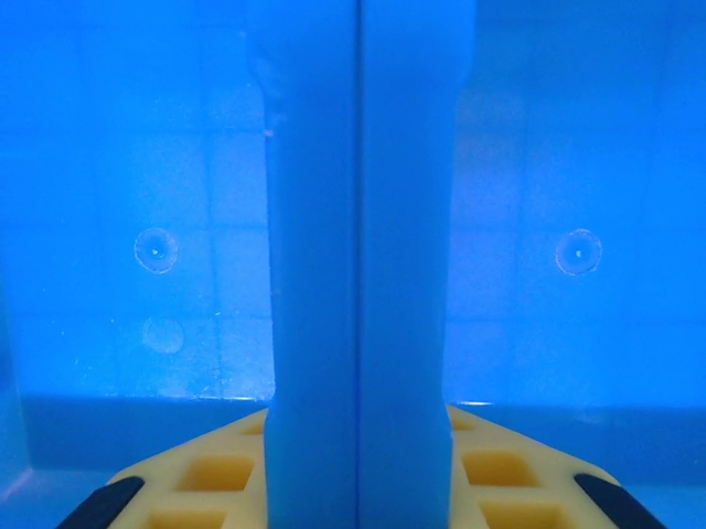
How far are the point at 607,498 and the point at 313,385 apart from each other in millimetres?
41

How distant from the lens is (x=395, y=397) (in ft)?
0.171

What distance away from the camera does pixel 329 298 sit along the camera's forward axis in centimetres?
5.1

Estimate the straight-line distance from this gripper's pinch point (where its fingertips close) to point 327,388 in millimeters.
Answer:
46

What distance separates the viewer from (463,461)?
71 millimetres

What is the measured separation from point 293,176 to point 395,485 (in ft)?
0.127

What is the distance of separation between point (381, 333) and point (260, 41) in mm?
35

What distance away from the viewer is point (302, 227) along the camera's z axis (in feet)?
0.160

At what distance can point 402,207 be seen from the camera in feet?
0.159

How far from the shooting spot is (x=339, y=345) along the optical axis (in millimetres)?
52

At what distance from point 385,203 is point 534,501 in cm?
4.3

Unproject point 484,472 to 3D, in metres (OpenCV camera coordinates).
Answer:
(0.021, 0.032, 0.067)

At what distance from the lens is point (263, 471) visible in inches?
2.51

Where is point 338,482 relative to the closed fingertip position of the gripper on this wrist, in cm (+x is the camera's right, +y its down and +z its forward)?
(-0.3, -0.8, -3.9)

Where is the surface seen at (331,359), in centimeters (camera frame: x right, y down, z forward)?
(-0.2, 1.1, 5.2)

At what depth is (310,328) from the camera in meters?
0.051

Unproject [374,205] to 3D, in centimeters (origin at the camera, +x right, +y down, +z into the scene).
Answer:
(0.3, -0.7, 4.9)

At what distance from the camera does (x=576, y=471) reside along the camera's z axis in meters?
0.062

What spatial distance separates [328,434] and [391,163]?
33mm
